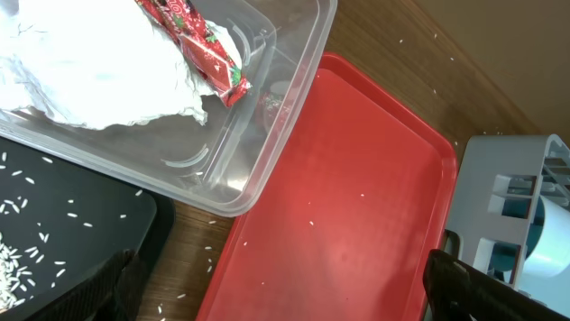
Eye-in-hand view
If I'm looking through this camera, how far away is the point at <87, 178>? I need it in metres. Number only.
0.226
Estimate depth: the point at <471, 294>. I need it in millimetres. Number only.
71
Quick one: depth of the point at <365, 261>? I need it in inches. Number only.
14.1
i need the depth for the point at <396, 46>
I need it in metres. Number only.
0.390
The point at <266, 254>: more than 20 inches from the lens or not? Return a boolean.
false
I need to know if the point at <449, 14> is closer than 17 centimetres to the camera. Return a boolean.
false
